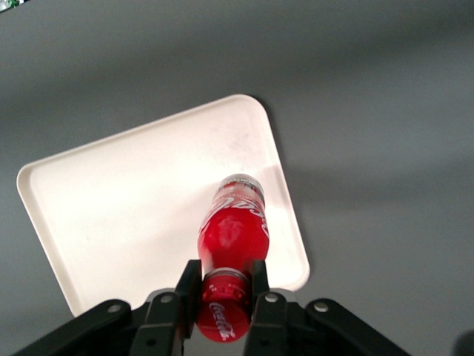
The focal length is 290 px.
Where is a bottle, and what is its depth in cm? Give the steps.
Position in the image: (232, 239)
Opposite edges: (199, 257), (264, 258)
Span in pixels = √((264 − 199)² + (258 − 257)²) = 65 px
True span ≈ 3.9 cm
Distance = focal length × true span ÷ span in pixels = 290 × 3.9 ÷ 65 = 17.4 cm
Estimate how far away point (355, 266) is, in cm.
36.8
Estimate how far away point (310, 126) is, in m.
0.34
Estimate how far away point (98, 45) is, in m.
0.35
